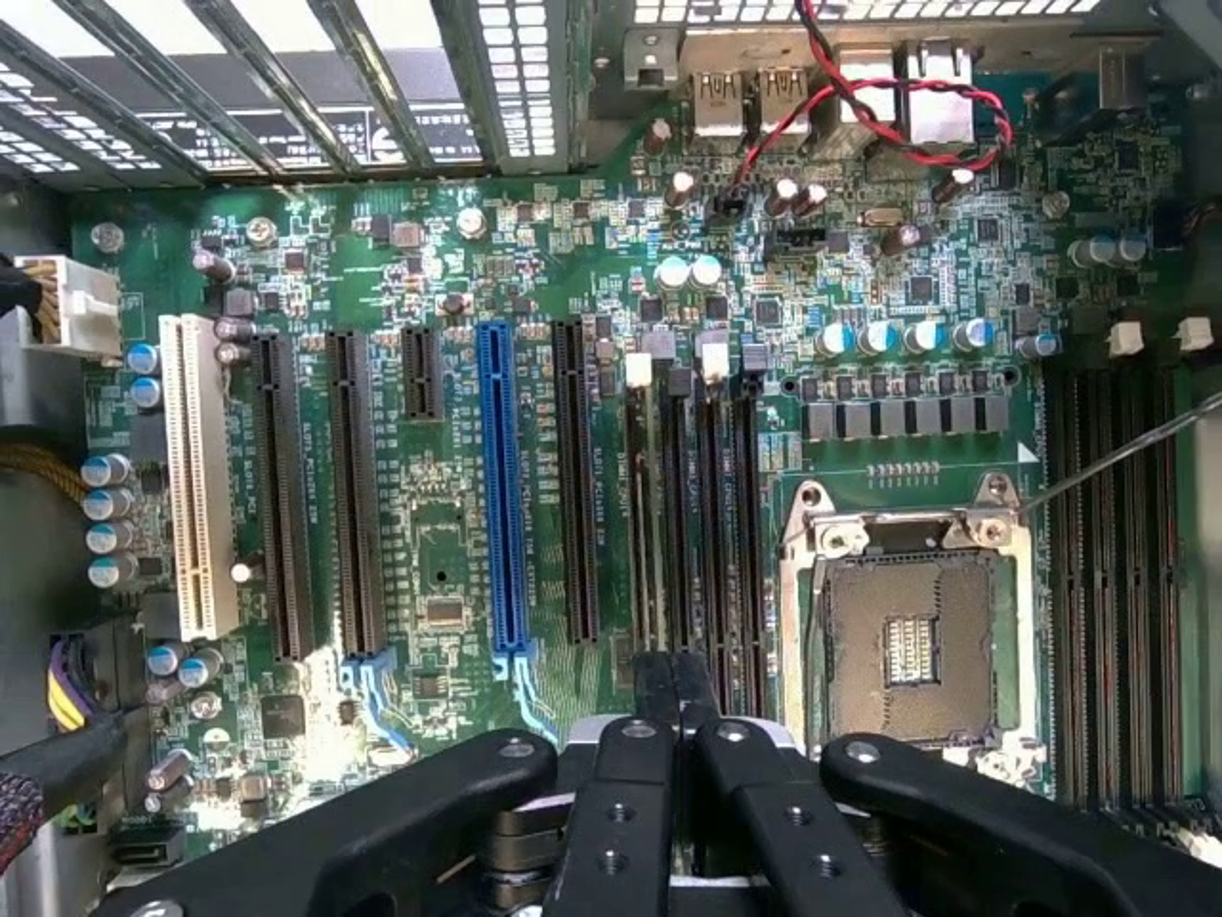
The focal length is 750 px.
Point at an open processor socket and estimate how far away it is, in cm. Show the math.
Position in the image: (913, 640)
Opposite edges: (782, 636), (1034, 626)
Size in the image = √((1034 - 782)² + (636 - 626)²) = 252 px
Real size ≈ 7.7 cm
Distance = focal length · real size / size in the image = 750 · 7.7 / 252 = 22.9 cm
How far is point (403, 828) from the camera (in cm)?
8.6
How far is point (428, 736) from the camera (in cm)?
21.7
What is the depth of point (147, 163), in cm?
19.3
